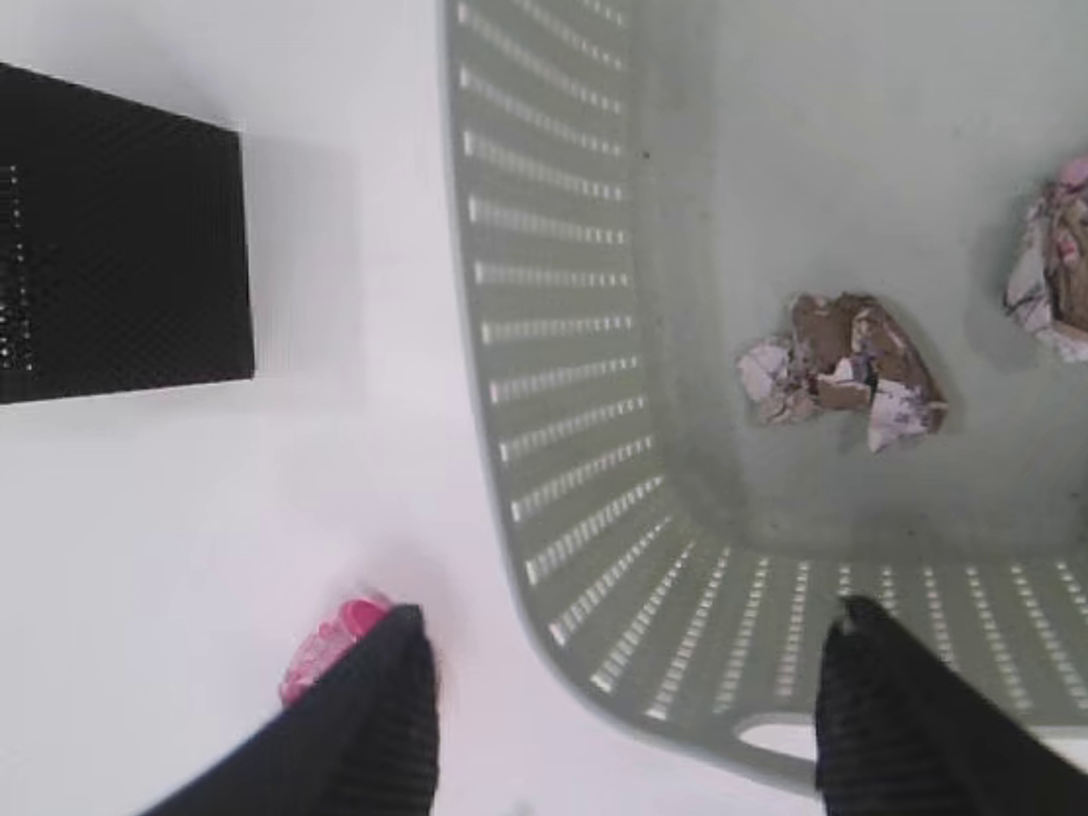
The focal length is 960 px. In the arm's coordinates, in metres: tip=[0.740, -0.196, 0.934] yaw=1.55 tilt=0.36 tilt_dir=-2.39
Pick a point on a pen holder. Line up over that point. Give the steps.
Pen holder: at (118, 237)
Where the gripper would land: (743, 435)
Offset right in the image ≈ -0.147 m
Offset up in the image ≈ 0.052 m
Image right, in the arm's axes = (cos(yaw), sin(yaw)) = (cos(1.55), sin(1.55)) = (0.021, 1.000)
Image up, in the arm's axes = (-sin(yaw), cos(yaw)) = (-1.000, 0.021)
Move = offset right × image right + offset up × image up = -0.147 × (0.021, 1.000) + 0.052 × (-1.000, 0.021) = (-0.055, -0.146) m
Goal = tip + move = (0.740, -0.196) + (-0.055, -0.146) = (0.685, -0.342) m
Length of the move = √((-0.055)² + (-0.146)²) = 0.156 m
Lined up before the move (within 0.02 m)? 0.156 ≥ 0.02, so no
